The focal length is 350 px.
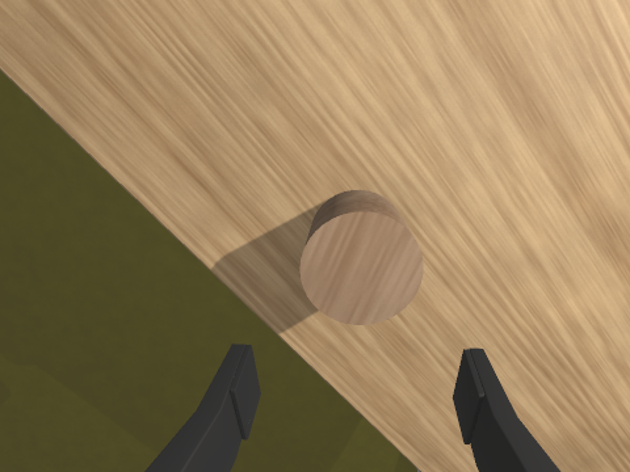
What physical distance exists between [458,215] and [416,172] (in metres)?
0.04

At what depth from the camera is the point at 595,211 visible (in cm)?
18.8

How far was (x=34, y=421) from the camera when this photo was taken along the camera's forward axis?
4.972 feet

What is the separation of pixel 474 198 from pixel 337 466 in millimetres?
1650

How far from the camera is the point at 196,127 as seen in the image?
0.19 m

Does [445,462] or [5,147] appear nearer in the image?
[445,462]

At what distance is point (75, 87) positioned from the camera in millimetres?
193

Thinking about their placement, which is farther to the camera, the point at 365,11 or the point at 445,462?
the point at 445,462

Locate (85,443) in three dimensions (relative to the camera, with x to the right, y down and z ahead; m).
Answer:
(-0.914, 0.845, 1.537)

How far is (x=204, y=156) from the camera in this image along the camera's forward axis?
7.81 inches

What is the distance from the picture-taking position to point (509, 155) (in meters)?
0.18

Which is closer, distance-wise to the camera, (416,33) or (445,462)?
(416,33)

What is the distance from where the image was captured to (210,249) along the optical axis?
0.21 metres

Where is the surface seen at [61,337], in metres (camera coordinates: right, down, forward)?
(-0.905, 0.368, 1.381)

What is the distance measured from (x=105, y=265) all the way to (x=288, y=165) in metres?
1.29

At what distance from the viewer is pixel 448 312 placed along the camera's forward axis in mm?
216

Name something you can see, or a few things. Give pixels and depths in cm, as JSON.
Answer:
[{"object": "cylinder", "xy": [360, 260], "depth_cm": 15.5}]

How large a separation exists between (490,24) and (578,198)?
10.9 cm
